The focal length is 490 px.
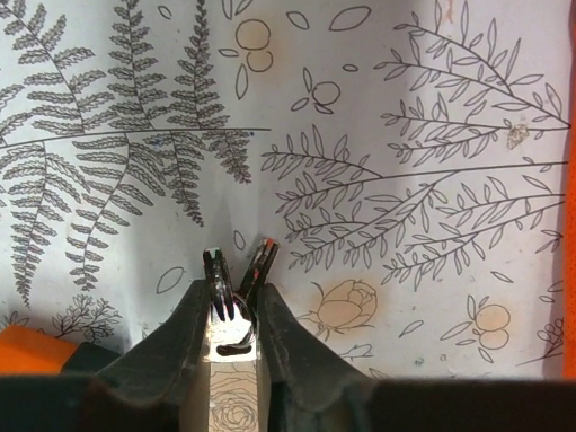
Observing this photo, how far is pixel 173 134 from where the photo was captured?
0.136m

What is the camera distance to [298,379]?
77 millimetres

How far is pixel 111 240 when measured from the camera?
5.75 inches

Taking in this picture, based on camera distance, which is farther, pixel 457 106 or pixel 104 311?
pixel 104 311

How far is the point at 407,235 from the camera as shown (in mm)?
146

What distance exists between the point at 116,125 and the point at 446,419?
124 mm

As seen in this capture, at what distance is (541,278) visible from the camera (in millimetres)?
151

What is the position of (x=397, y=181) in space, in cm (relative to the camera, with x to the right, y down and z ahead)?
(3.0, -1.0, 14.1)

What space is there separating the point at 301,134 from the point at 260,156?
0.042 ft

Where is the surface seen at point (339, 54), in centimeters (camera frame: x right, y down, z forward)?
(1.3, -4.2, 12.9)

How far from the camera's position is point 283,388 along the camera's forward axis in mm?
72

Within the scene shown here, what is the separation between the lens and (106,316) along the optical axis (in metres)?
0.155

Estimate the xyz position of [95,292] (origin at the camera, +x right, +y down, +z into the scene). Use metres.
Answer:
(-0.063, 0.025, 0.152)

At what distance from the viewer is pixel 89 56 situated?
0.128 m

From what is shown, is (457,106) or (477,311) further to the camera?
(477,311)

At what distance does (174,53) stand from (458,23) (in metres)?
0.072

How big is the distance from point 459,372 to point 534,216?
0.182ft

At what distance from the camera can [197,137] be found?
5.36 inches

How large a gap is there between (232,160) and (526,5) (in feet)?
0.271

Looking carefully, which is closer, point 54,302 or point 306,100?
point 306,100

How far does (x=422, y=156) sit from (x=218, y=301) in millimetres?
72
